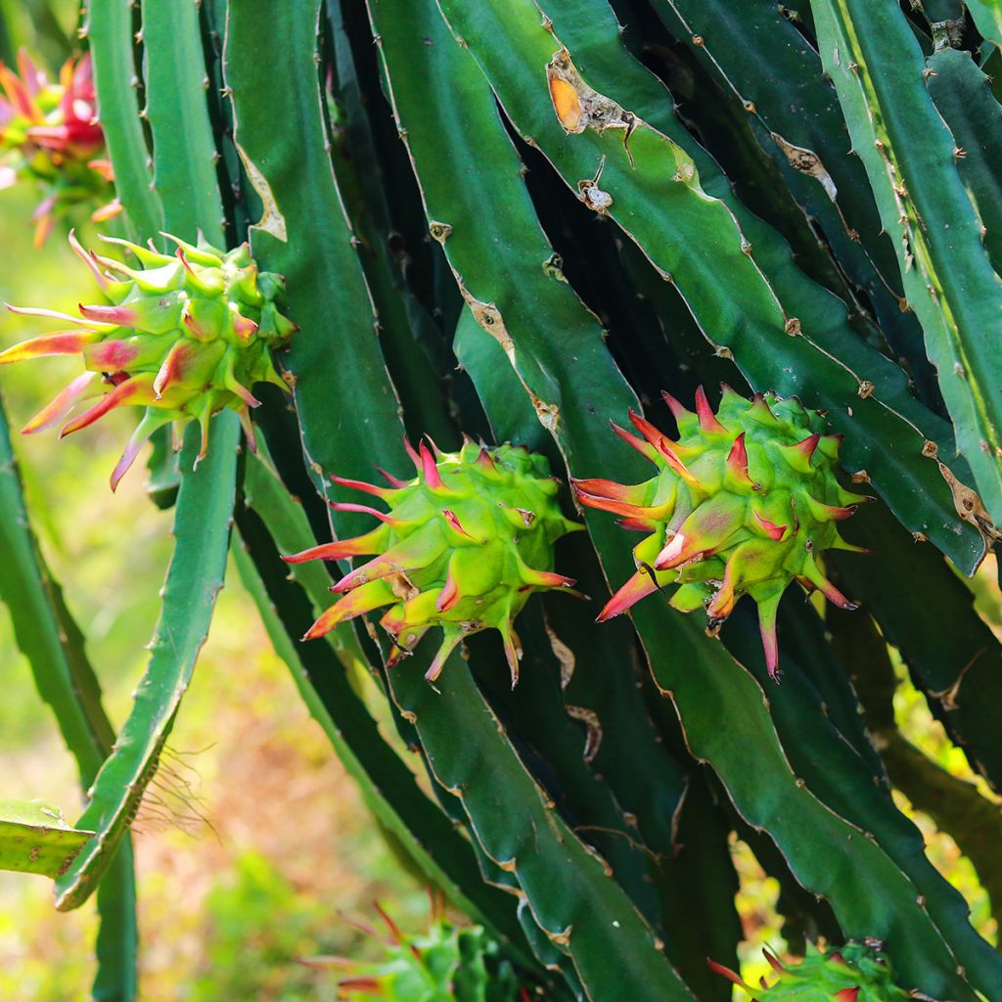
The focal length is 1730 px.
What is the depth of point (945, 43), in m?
0.879
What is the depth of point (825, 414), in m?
0.844
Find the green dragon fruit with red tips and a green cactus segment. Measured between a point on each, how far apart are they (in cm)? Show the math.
Green dragon fruit with red tips: pixel (732, 508), depth ≈ 78.8 cm
Green cactus segment: pixel (164, 658), depth ≈ 94.3 cm
Gap across the image ≈ 30.0 cm
Depth gap = 94.3 − 78.8 = 15.5 cm
Distance = √(gap across the image² + depth gap²) = √(30.0² + 15.5²) = 33.8 cm
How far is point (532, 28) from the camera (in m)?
0.893
